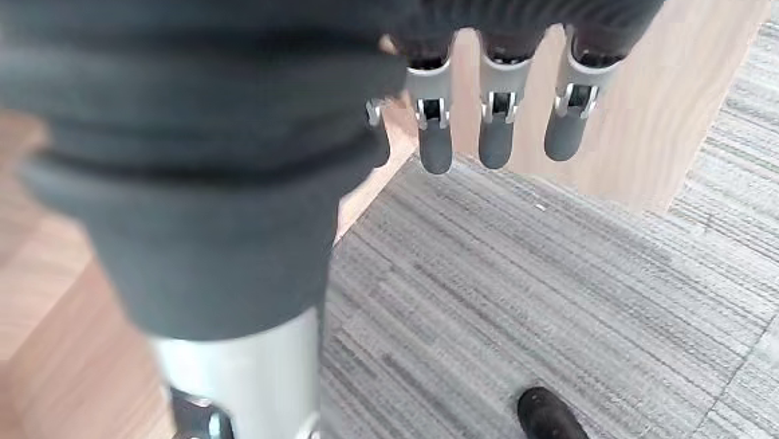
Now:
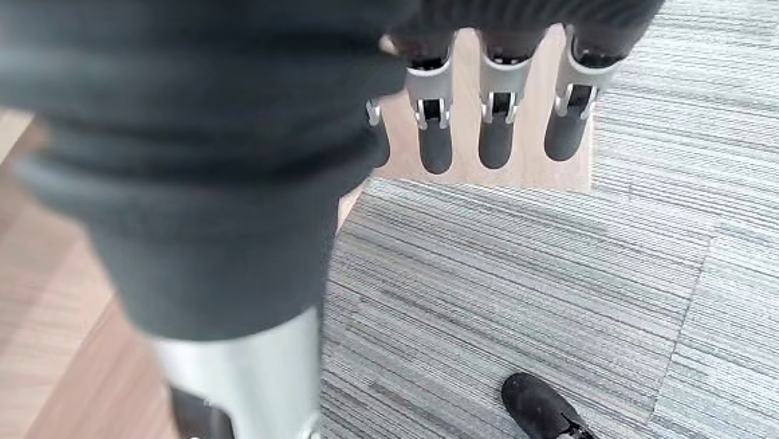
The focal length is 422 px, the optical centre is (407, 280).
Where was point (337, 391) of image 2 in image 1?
[349, 354]
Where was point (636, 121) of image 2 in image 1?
[734, 146]
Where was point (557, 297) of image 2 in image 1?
[598, 318]
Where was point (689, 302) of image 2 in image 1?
[743, 361]
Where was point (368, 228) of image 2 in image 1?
[412, 195]
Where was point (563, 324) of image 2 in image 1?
[599, 348]
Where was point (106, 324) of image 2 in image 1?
hidden
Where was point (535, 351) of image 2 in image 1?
[562, 368]
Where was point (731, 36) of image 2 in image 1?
out of view
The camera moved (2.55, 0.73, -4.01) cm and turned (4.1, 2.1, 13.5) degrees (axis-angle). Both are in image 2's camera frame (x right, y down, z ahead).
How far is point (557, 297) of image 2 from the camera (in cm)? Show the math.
Same point in image 1: (598, 318)
Lens distortion: small
With the camera's turn undone = (598, 318) rotated by (-4.1, -2.1, -13.5) degrees = (588, 304)
Shift in x = 588 − 557 = 31 px
Pixels from centre = 588 − 407 = 181 px
Depth = (focal length × move right − pixels from centre × move ahead) / shift = (422 × 2.55 − 181 × (-4.01)) / 31 = (1076.1 − (-725.81)) / 31 = 1801.91 / 31 = 58.1 cm
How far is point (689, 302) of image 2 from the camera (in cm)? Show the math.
Same point in image 1: (743, 361)
Lens distortion: small
With the camera's turn undone = (743, 361) rotated by (-4.1, -2.1, -13.5) degrees = (734, 312)
Shift in x = 734 − 689 = 45 px
Pixels from centre = 734 − 407 = 327 px
Depth = (focal length × move right − pixels from centre × move ahead) / shift = (422 × 2.55 − 327 × (-4.01)) / 45 = (1076.1 − (-1311.27)) / 45 = 2387.37 / 45 = 53.1 cm
